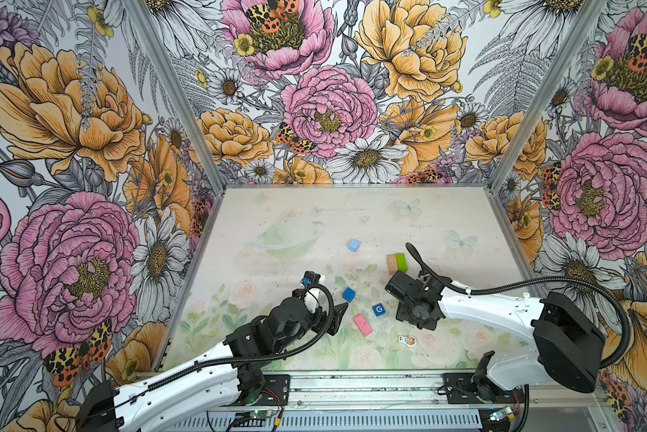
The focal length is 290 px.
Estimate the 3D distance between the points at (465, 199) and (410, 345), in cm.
66.9
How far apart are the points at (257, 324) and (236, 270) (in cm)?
40.9
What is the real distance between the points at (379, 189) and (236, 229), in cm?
60.7
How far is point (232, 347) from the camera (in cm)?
55.7
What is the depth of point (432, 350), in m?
0.823
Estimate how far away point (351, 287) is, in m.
0.944
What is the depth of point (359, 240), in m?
1.062
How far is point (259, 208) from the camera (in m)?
1.177
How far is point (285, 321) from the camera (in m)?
0.562
